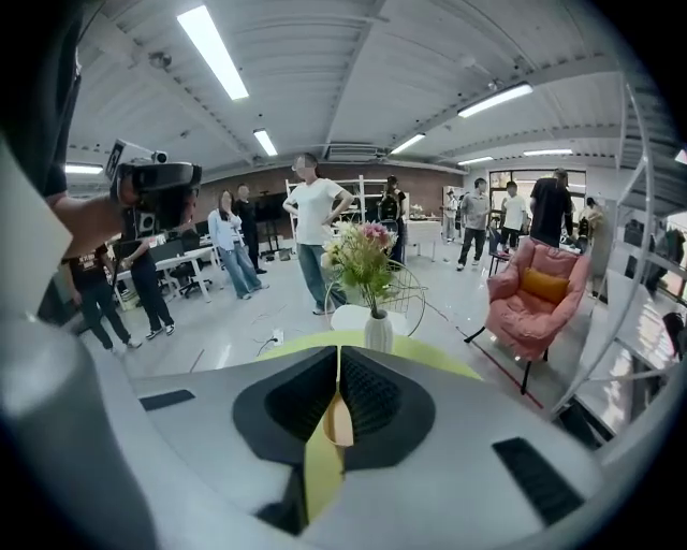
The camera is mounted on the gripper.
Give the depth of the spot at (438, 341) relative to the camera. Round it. about 123 cm
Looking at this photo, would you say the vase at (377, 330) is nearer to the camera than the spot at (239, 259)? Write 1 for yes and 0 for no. 1
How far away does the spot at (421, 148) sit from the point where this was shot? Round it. about 391 cm
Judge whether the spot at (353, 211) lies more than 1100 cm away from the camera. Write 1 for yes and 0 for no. 0
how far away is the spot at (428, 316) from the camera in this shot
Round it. about 156 cm
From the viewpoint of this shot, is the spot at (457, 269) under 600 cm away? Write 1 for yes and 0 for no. 1
